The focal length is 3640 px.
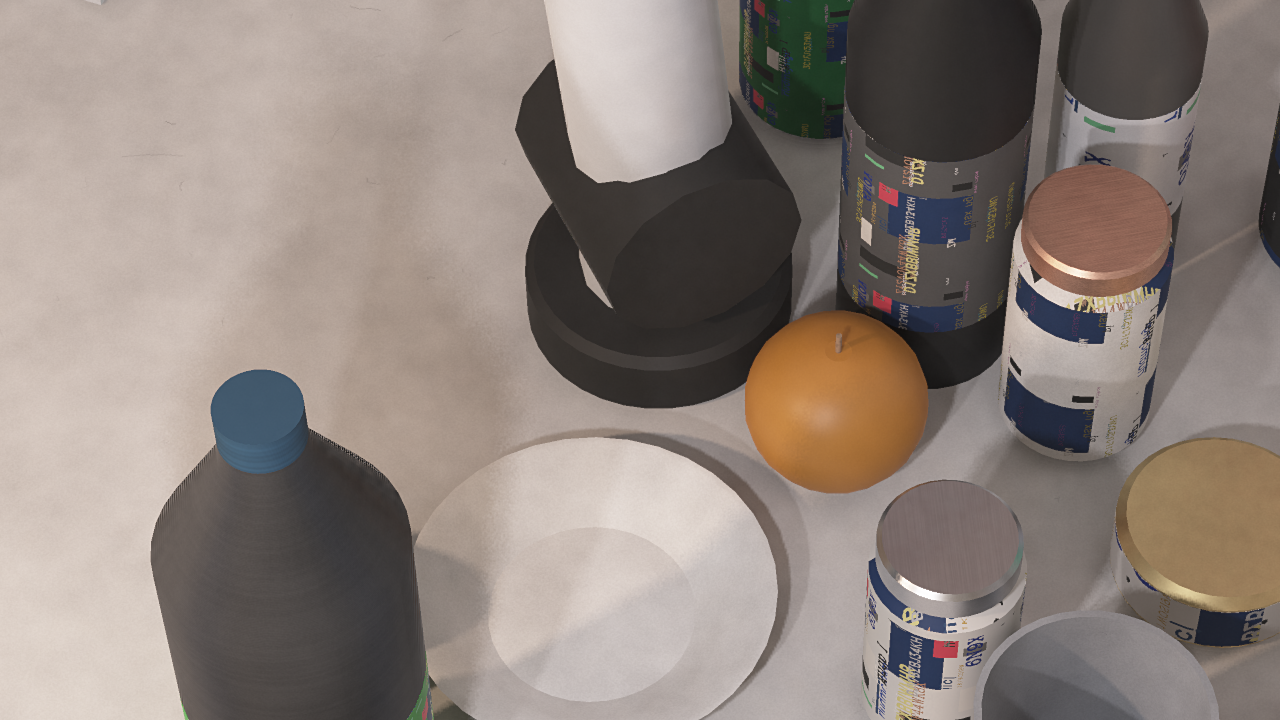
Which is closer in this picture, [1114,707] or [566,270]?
[1114,707]

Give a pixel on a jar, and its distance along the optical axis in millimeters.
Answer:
(1085, 312), 1438 millimeters

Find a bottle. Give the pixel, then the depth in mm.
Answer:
(288, 572), 1188 mm

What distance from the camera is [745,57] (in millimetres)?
1620

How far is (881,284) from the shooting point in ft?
4.931

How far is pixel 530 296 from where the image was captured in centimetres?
154.5

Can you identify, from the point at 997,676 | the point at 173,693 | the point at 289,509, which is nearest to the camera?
the point at 289,509

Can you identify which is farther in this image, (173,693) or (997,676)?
(173,693)

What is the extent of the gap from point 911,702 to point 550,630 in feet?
0.518

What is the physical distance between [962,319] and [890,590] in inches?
7.27

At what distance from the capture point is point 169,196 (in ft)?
5.320

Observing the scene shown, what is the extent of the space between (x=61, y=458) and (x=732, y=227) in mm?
303

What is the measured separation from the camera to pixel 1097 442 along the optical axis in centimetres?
150.9

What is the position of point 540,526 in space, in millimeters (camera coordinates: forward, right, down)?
(1503, -41, 69)

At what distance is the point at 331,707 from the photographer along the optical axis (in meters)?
1.233

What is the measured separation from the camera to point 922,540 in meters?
1.366

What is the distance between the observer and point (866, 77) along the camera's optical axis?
1415 millimetres

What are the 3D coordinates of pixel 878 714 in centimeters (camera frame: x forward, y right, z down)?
(143.4, 9.4, 14.0)

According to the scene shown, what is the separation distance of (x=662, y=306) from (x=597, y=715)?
17.3cm
